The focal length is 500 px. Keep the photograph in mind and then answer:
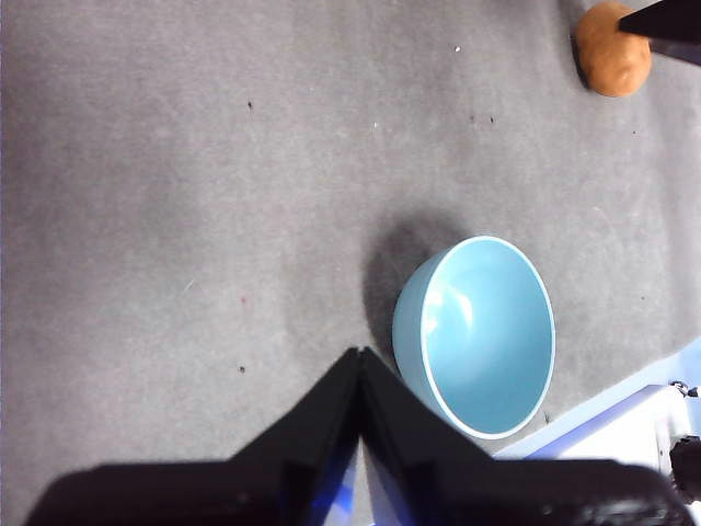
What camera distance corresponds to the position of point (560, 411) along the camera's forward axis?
1.383ft

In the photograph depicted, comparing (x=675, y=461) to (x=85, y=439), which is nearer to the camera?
(x=85, y=439)

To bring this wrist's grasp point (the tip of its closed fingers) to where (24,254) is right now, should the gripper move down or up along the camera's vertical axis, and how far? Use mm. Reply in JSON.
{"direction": "up", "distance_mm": 33}

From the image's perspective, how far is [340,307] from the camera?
30.4cm

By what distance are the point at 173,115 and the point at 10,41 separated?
0.07 metres

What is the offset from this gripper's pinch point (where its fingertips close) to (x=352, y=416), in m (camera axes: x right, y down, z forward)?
(-0.002, 0.003, -0.018)

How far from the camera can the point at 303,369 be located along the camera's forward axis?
0.28 metres

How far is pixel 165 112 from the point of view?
0.836 ft

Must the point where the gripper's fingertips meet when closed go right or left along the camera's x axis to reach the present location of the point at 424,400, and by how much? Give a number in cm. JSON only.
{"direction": "right", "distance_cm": 3.7}

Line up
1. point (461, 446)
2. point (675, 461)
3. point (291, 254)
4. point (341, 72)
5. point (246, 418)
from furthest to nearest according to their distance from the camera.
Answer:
point (675, 461) → point (341, 72) → point (291, 254) → point (246, 418) → point (461, 446)

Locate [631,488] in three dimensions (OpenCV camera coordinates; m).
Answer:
(0.029, 0.024, 0.053)

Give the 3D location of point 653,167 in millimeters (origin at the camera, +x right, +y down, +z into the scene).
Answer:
(335, -110, 569)

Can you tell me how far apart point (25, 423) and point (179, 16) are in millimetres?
210

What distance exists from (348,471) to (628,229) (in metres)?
0.51

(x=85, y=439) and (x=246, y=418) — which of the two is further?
(x=246, y=418)

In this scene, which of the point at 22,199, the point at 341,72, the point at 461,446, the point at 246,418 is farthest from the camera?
the point at 341,72

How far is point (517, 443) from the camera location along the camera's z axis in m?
0.39

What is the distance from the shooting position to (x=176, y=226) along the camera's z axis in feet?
0.82

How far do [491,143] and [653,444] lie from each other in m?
0.35

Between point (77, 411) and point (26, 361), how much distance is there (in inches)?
1.18

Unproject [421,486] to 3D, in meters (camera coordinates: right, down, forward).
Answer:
(0.008, 0.027, 0.061)

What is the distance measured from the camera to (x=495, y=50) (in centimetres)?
42.1

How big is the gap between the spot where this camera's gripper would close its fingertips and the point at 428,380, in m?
0.15

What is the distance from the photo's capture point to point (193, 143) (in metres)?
0.26

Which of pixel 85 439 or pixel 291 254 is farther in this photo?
pixel 291 254

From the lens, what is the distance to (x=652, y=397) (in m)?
0.51

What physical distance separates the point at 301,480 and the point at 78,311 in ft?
0.64
